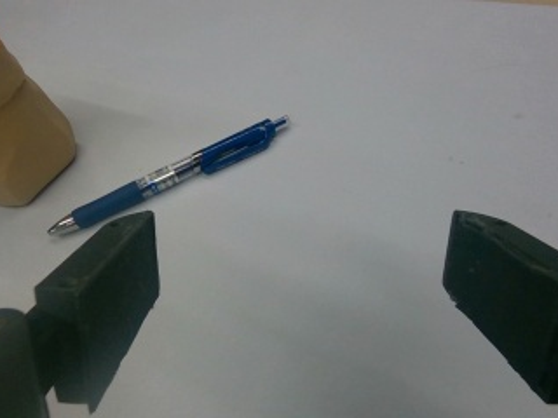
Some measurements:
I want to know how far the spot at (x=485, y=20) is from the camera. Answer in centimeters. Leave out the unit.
27.3

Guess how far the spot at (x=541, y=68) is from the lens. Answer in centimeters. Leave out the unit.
23.6

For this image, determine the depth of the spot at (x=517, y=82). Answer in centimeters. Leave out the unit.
23.2

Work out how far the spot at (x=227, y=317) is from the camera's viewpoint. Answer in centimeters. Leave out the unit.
16.7

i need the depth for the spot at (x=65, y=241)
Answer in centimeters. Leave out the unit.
20.2

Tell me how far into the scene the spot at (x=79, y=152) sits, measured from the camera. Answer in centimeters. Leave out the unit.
24.5

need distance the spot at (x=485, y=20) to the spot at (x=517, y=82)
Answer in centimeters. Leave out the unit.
7.2

